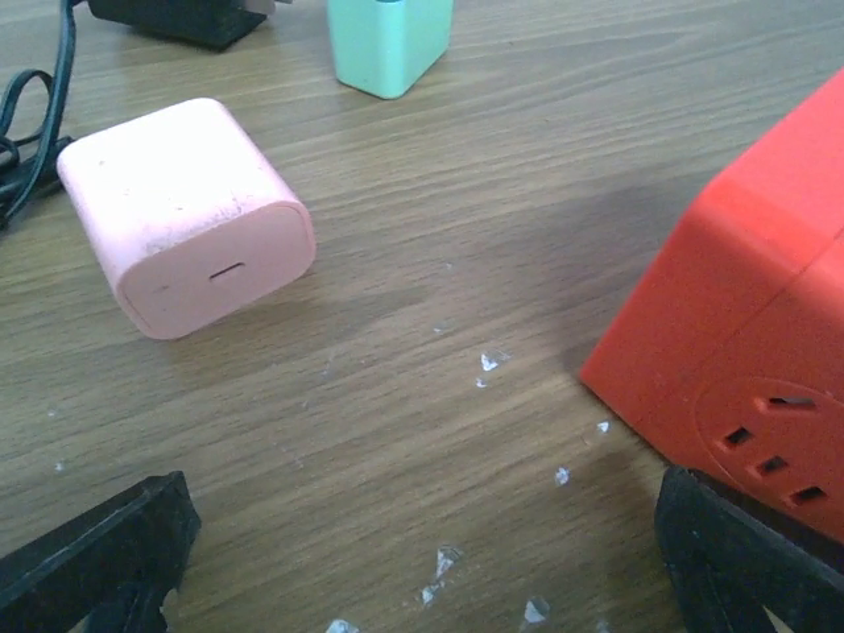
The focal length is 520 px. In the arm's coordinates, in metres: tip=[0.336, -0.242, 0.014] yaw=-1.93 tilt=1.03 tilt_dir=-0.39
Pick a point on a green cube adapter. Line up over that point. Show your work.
Green cube adapter: at (388, 42)
Spot straight below the gripper: (422, 515)
Offset right in the picture ≈ -0.010 m
Offset up in the picture ≈ 0.126 m
Picture right, in the arm's axes = (cos(yaw), sin(yaw)) = (cos(-1.93), sin(-1.93)) = (-0.352, -0.936)
Picture up, in the arm's axes = (-sin(yaw), cos(yaw)) = (0.936, -0.352)
Move = offset right × picture right + offset up × picture up = -0.010 × (-0.352, -0.936) + 0.126 × (0.936, -0.352) = (0.121, -0.035) m
Target = tip + move = (0.336, -0.242) + (0.121, -0.035) = (0.457, -0.277) m
Length of the move = √(0.121² + (-0.035)²) = 0.126 m
Lined up before the move (within 0.02 m)? 0.126 ≥ 0.02, so no
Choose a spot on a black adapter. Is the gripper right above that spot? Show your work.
Black adapter: at (212, 25)
Spot straight below the gripper: (422, 515)
Offset right in the picture ≈ -0.068 m
Offset up in the picture ≈ 0.149 m
Picture right, in the arm's axes = (cos(yaw), sin(yaw)) = (cos(-1.93), sin(-1.93)) = (-0.352, -0.936)
Picture up, in the arm's axes = (-sin(yaw), cos(yaw)) = (0.936, -0.352)
Move = offset right × picture right + offset up × picture up = -0.068 × (-0.352, -0.936) + 0.149 × (0.936, -0.352) = (0.163, 0.011) m
Target = tip + move = (0.336, -0.242) + (0.163, 0.011) = (0.499, -0.231) m
Length of the move = √(0.163² + 0.011²) = 0.163 m
Lined up (within 0.02 m)? 0.163 ≥ 0.02, so no
